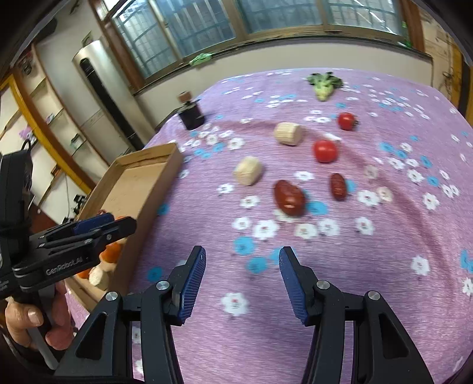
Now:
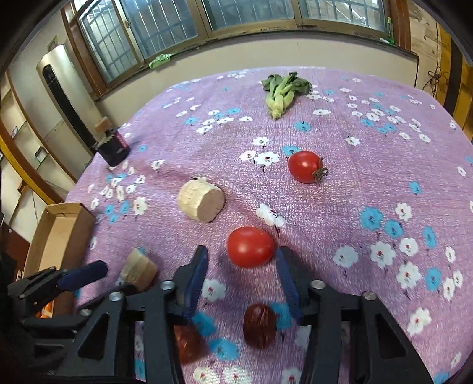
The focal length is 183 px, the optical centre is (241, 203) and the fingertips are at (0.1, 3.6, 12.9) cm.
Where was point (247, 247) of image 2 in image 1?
[325, 147]
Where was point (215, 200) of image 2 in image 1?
[300, 132]
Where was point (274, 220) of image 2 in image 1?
[335, 138]
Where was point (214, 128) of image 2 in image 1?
[281, 104]
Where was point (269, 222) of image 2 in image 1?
[333, 139]
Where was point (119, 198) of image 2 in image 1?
[210, 144]
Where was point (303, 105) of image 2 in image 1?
[339, 94]
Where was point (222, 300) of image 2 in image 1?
[313, 179]
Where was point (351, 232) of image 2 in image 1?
[375, 151]
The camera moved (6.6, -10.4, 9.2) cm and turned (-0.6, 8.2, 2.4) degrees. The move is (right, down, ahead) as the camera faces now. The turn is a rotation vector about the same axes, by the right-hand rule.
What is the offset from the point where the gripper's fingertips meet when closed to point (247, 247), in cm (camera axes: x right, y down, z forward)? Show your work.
In image 1: (325, 147)
Lens distortion: too large to triangulate
Estimated depth ≈ 11.8 cm
Right of the camera = (x − centre x) × depth ÷ focal length = (247 − 241) × 11.8 ÷ 183 = 0.4 cm
Down from the camera = (y − centre y) × depth ÷ focal length = (247 − 203) × 11.8 ÷ 183 = 2.8 cm
From the fingertips = (right, down, depth) − fingertips = (0.4, 2.8, 11.8) − (0.1, 3.6, 12.9) = (0.3, -0.8, -1.1) cm
Would the fingertips close on that exact spot? yes
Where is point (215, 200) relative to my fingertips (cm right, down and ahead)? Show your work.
In image 1: (300, 132)
Lens distortion: too large to triangulate
Estimated depth ≈ 15.3 cm
Right of the camera = (x − centre x) × depth ÷ focal length = (215 − 241) × 15.3 ÷ 183 = -2.2 cm
Down from the camera = (y − centre y) × depth ÷ focal length = (200 − 203) × 15.3 ÷ 183 = -0.3 cm
From the fingertips = (right, down, depth) − fingertips = (-2.2, -0.3, 15.3) − (0.1, 3.6, 12.9) = (-2.3, -3.9, 2.4) cm
Would the fingertips close on that exact spot? no
